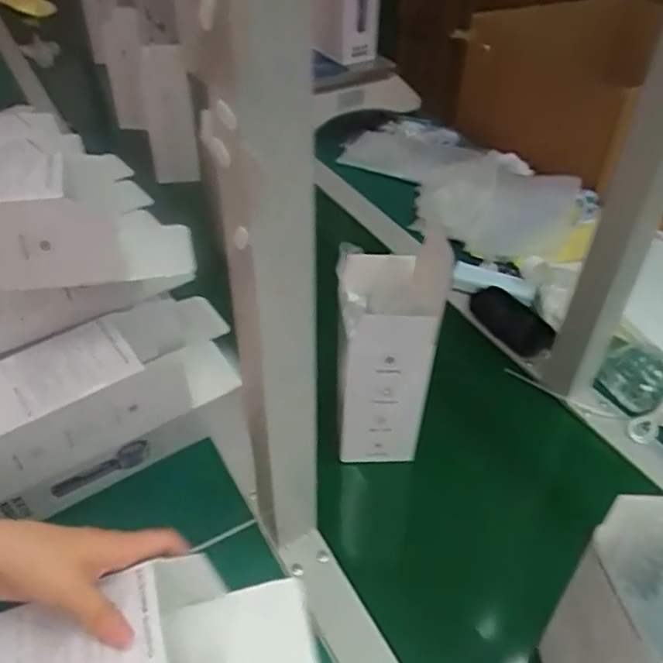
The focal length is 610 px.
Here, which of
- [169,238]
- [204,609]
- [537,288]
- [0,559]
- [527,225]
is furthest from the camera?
[527,225]

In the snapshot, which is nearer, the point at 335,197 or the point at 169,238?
the point at 169,238

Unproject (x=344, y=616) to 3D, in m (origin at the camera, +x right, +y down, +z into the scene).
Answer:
(0.010, 0.230, 0.492)

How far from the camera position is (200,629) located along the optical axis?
0.45m

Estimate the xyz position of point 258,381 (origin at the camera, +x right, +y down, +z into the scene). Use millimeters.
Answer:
(-48, 33, 401)

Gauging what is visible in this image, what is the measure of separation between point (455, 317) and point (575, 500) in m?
0.25

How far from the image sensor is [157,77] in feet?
2.88

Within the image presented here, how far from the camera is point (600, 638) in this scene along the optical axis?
0.38 meters

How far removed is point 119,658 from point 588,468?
19.34 inches

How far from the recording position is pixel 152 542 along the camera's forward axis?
16.30 inches

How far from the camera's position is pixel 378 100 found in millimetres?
1128

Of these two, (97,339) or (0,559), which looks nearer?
(0,559)

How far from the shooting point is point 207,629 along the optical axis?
1.467 ft

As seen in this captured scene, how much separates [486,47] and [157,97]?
1.934 feet

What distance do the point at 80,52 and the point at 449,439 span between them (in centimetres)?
139.9

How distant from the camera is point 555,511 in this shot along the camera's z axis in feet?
2.24

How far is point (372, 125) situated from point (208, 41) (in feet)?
3.08

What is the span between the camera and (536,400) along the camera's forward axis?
2.198 feet

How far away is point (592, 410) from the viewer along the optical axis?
64.8 centimetres

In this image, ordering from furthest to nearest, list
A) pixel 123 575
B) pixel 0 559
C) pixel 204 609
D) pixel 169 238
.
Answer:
1. pixel 169 238
2. pixel 204 609
3. pixel 123 575
4. pixel 0 559

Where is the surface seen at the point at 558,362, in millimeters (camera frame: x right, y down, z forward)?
(250, 34, 671)

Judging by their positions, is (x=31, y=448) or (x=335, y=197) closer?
(x=31, y=448)

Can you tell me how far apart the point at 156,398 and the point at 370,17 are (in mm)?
746
